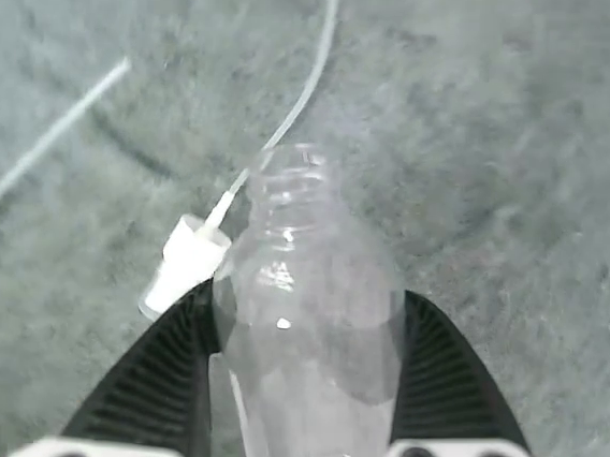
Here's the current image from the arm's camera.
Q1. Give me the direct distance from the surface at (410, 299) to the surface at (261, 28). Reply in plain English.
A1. Just about 13.2 cm.

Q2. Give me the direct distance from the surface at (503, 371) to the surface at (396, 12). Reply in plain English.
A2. Just about 17.5 cm.

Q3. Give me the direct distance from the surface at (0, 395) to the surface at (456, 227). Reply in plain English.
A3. Just about 21.2 cm.

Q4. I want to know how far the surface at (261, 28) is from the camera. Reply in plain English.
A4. The depth is 19.7 cm.

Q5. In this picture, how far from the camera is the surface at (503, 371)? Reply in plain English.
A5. I'd estimate 23.7 cm.

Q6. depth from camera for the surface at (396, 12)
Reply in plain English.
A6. 20.2 cm.

